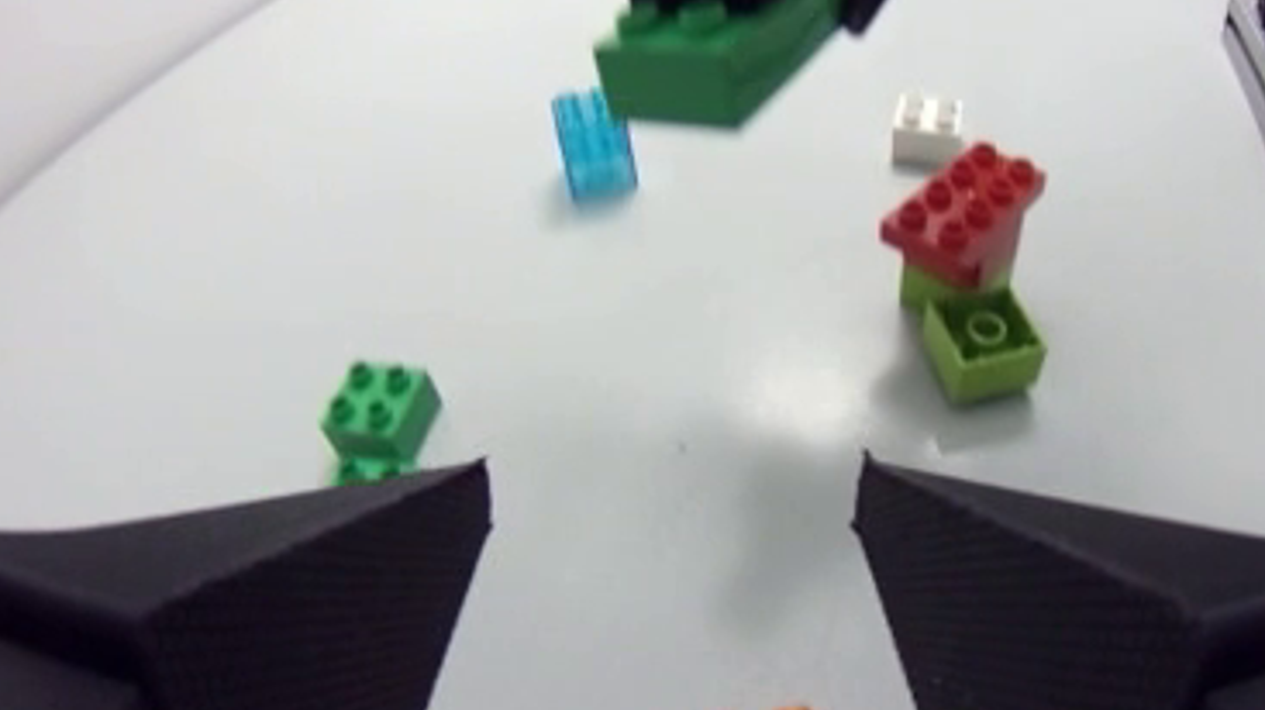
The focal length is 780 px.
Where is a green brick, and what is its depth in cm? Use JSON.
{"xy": [691, 63], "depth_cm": 14.4}
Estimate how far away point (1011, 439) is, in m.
0.232
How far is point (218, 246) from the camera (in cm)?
37.7
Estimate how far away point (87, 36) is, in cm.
55.6
